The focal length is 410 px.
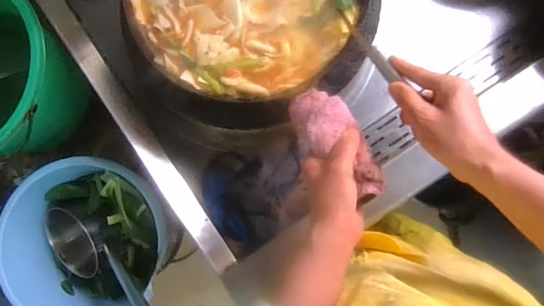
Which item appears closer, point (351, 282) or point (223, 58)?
point (351, 282)

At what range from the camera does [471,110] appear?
433mm

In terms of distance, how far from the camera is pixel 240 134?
70.8cm

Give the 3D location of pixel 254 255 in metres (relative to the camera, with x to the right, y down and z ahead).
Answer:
(-0.029, 0.159, 0.642)

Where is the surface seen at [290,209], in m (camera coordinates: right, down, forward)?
(0.029, 0.093, 0.693)

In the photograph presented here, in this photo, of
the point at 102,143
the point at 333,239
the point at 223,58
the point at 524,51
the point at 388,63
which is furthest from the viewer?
the point at 102,143

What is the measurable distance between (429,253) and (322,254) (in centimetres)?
24.8

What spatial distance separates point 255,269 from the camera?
0.633m

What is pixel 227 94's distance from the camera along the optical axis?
58.7 centimetres

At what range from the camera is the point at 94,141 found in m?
1.069

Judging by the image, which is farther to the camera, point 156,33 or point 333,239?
point 156,33

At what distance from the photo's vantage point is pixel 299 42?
1.943 ft

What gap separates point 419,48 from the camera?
2.612ft

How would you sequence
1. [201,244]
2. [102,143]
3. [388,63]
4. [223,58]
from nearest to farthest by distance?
1. [388,63]
2. [223,58]
3. [201,244]
4. [102,143]

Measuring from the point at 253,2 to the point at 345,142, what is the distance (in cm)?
25.9

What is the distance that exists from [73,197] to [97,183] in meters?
0.103

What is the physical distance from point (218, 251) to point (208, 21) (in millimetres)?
360

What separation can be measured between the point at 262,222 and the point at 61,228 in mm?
489

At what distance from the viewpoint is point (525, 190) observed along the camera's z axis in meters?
0.396

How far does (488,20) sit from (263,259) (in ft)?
1.807

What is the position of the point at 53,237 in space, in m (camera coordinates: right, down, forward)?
(-0.469, 0.182, 0.848)

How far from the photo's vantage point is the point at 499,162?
409 millimetres

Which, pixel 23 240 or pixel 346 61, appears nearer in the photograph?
pixel 346 61
